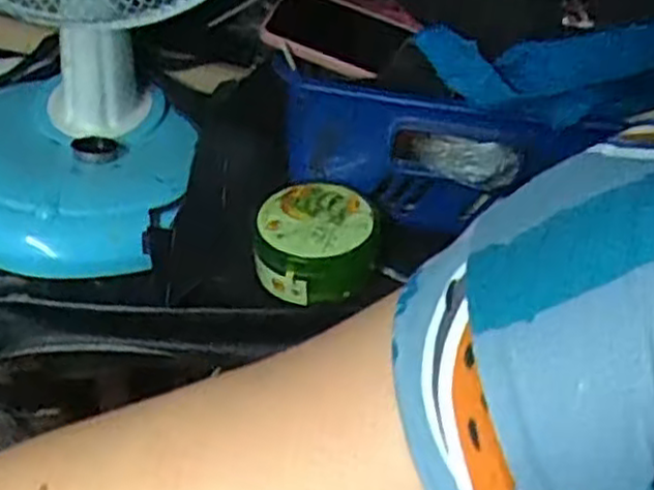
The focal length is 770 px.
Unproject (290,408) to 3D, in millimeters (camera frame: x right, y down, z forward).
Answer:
(-10, 44, 206)

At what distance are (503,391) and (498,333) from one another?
13mm

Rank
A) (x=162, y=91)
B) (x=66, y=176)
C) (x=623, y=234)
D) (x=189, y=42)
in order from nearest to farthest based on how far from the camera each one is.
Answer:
(x=623, y=234), (x=66, y=176), (x=162, y=91), (x=189, y=42)

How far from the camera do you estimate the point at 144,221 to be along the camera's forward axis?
2.029ft

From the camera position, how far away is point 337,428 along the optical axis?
7.61 inches

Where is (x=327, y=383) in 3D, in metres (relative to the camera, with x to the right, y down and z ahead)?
(0.000, 0.037, 0.208)

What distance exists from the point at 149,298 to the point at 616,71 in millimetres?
392

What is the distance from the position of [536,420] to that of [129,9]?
452 mm

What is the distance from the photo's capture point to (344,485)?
0.187 meters

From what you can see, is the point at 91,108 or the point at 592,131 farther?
the point at 91,108

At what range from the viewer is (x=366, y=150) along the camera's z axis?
25.83 inches

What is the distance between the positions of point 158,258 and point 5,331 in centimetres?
13.3

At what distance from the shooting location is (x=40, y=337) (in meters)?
0.609

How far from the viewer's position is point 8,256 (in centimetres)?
61.0

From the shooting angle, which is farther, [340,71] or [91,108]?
[91,108]

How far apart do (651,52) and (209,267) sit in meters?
0.377

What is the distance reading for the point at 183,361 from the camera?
0.630 m

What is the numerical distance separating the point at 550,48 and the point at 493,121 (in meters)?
0.072

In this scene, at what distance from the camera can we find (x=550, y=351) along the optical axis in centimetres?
17.3

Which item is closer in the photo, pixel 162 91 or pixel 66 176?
pixel 66 176

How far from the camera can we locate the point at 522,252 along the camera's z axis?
0.187 meters

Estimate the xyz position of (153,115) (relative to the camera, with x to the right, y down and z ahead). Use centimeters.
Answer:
(-16.7, -12.5, 74.1)

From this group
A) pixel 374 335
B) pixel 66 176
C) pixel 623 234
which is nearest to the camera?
pixel 623 234
